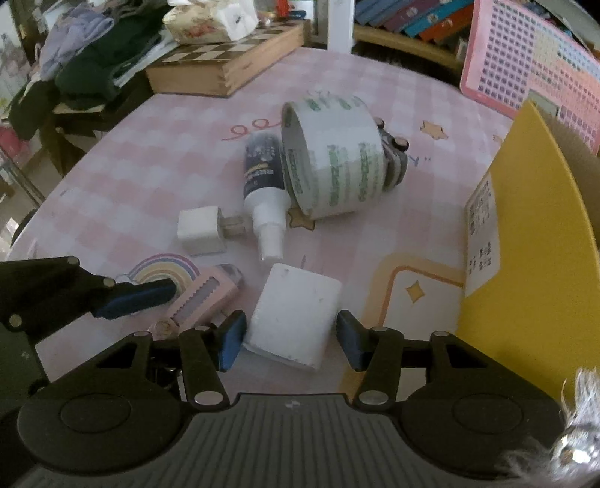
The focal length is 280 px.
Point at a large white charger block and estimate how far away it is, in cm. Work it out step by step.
Location: (296, 309)
Endpoints: (279, 360), (309, 271)
Span in the image = √((309 - 279)² + (360 - 271)²) = 94 px
Real span ≈ 4.8 cm
Distance from the camera = focal length · real span / span in the image = 280 · 4.8 / 94 = 14.3 cm
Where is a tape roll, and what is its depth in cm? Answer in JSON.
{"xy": [330, 134], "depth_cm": 14.4}
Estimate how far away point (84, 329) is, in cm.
16.4
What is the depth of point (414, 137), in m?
0.263
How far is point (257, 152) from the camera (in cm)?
20.3
